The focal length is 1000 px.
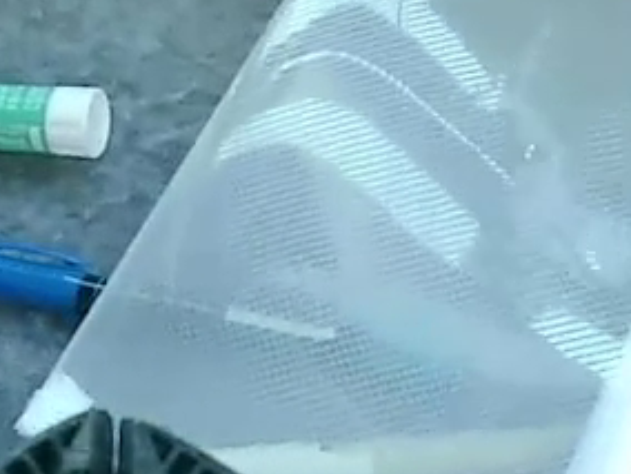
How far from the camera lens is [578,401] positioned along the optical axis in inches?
9.51

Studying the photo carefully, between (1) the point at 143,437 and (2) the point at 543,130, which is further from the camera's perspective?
(2) the point at 543,130

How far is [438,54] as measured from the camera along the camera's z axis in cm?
28.5

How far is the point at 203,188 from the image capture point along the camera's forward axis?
0.905 ft

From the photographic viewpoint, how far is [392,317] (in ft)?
0.84

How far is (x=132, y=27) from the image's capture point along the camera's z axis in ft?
0.99

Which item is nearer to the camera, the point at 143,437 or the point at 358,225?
the point at 143,437

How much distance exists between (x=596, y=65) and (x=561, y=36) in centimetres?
1.3

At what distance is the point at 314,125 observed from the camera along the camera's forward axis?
280 mm

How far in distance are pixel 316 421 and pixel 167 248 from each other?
2.47 inches

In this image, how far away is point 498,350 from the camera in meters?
0.25

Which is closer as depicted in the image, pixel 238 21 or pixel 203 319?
pixel 203 319

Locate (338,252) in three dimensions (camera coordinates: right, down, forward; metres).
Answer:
(0.006, 0.004, 0.263)

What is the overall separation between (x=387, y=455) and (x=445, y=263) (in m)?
0.05

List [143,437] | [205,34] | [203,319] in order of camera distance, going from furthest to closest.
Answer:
1. [205,34]
2. [203,319]
3. [143,437]

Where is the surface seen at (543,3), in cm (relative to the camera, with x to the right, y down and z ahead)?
(6.2, -6.4, 28.9)

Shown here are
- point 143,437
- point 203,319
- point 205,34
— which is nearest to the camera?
point 143,437

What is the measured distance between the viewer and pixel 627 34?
28.1 cm

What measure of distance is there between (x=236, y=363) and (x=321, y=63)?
3.59 inches

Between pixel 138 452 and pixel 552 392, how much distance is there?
0.15 meters

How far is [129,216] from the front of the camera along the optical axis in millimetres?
275

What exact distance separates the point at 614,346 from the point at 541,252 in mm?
28

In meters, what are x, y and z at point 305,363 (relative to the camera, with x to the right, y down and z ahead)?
(-0.003, 0.032, 0.252)
